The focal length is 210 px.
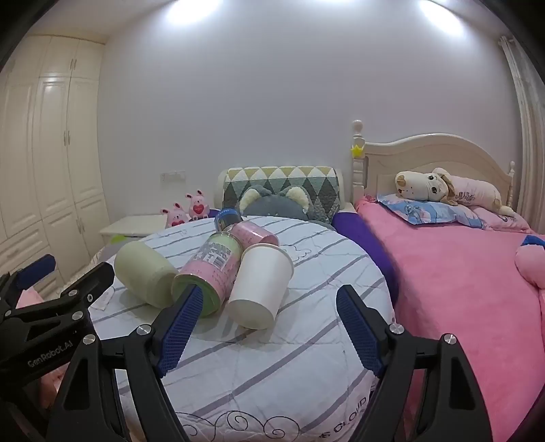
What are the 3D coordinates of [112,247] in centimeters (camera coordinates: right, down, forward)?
(-100.9, 9.1, 108.8)

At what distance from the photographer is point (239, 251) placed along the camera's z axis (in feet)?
1.045

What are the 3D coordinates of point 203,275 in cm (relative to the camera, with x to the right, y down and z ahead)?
(-7.3, 4.7, 22.5)

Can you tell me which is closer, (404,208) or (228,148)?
(404,208)

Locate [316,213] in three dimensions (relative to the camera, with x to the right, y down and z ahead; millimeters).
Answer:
(250, -104, 1074)

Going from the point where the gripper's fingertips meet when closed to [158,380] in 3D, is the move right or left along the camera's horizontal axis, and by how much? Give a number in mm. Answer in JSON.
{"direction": "left", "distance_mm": 38}

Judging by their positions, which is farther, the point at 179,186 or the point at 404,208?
the point at 179,186

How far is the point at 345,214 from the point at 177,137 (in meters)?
1.226

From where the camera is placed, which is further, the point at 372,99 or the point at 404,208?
the point at 372,99

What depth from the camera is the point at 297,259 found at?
0.361 metres

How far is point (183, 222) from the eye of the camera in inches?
32.46

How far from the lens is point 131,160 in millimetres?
1416

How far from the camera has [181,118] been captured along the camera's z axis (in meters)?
1.226

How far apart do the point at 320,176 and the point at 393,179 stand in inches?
19.29

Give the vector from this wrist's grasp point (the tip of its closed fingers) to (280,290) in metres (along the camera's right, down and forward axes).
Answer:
(0.012, 0.028, 0.099)

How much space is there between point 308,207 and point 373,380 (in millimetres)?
929

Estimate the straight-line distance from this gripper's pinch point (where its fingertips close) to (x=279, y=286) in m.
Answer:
0.103

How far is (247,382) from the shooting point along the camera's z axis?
15.3cm

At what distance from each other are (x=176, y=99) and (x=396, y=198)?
61.85 inches

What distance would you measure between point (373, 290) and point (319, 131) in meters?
1.125

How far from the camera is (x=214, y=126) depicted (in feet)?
4.016

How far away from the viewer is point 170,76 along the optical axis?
1.096 m

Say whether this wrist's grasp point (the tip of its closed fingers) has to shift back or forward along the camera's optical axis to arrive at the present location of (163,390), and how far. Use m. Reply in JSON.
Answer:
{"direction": "back", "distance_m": 0.082}

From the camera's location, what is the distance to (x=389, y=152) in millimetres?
1062

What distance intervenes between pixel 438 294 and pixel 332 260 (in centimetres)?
37.9

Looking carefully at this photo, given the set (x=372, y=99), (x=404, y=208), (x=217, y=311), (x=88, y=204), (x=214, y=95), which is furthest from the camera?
(x=88, y=204)

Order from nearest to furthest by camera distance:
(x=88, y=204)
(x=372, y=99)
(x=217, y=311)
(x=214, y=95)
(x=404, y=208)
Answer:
(x=217, y=311) → (x=404, y=208) → (x=372, y=99) → (x=214, y=95) → (x=88, y=204)
